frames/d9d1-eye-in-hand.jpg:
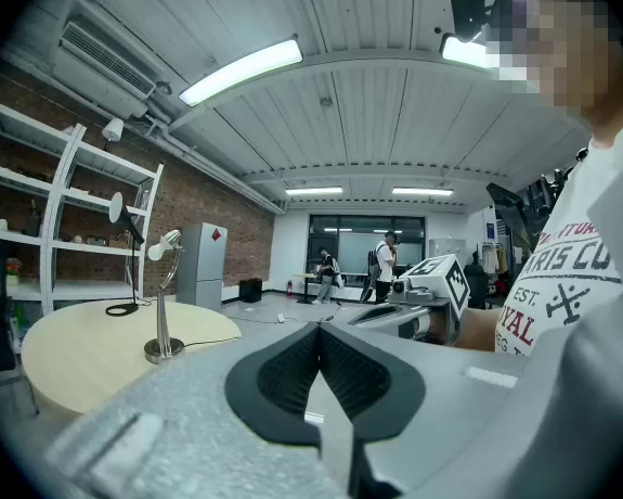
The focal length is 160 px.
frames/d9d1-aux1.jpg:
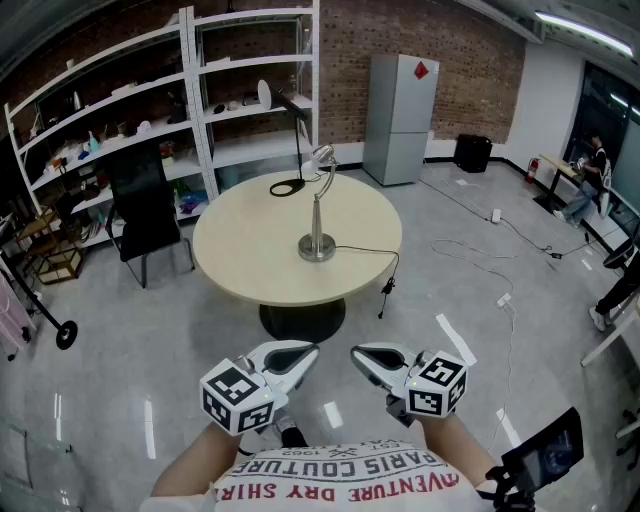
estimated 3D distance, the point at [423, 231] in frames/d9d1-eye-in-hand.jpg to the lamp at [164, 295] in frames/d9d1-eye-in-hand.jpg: 5.92 m
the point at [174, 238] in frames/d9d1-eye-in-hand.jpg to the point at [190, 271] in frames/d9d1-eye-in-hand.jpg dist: 2.06 m
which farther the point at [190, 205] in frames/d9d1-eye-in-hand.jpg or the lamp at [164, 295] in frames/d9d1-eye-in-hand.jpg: The point at [190, 205] in frames/d9d1-eye-in-hand.jpg
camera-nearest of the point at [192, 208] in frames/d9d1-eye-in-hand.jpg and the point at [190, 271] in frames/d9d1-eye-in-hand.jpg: The point at [190, 271] in frames/d9d1-eye-in-hand.jpg
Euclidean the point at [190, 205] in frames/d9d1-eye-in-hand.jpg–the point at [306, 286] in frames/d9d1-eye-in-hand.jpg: 3.07 m
